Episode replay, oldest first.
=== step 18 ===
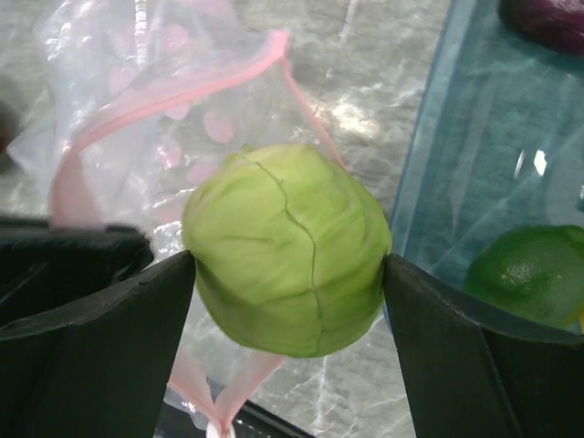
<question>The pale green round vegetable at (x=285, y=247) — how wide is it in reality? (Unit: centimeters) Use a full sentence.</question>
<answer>A grasp on the pale green round vegetable at (x=285, y=247) requires a jaw opening of about 8.0 cm.</answer>
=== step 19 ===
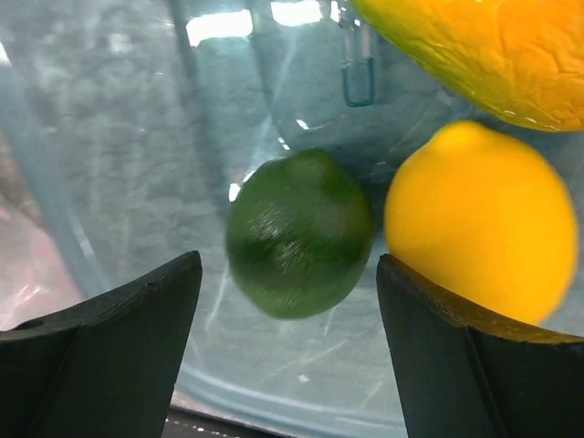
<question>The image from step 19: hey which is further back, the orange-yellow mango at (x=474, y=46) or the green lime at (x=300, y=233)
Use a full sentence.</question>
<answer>Comparing how far the orange-yellow mango at (x=474, y=46) and the green lime at (x=300, y=233) are from the camera, the farther is the green lime.</answer>
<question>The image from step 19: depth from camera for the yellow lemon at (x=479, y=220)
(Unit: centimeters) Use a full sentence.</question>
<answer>The yellow lemon at (x=479, y=220) sits 12.2 cm from the camera.</answer>
